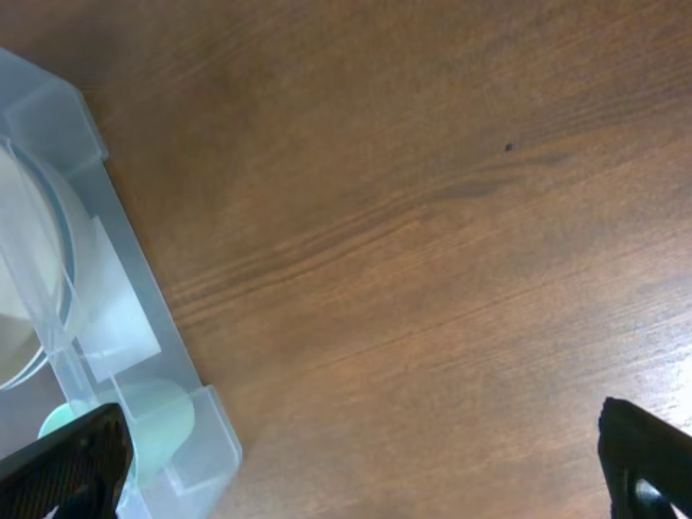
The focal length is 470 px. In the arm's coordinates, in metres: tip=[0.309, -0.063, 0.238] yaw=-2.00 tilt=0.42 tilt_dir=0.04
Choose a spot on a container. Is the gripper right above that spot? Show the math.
Container: pixel (6, 107)
Spot straight below the gripper: (423, 288)
Error right in the image ≈ -0.337 m
Error up in the image ≈ 0.140 m
Image right, in the arm's axes = (cos(yaw), sin(yaw)) = (cos(-2.00), sin(-2.00)) = (-0.416, -0.909)
Image up, in the arm's axes = (-sin(yaw), cos(yaw)) = (0.909, -0.416)
Move = error right × image right + error up × image up = -0.337 × (-0.416, -0.909) + 0.140 × (0.909, -0.416) = (0.267, 0.248) m
Goal = tip + move = (0.309, -0.063) + (0.267, 0.248) = (0.576, 0.185) m
Distance to move = √(0.267² + 0.248²) = 0.364 m
Lined up (within 0.02 m)? 0.364 ≥ 0.02, so no
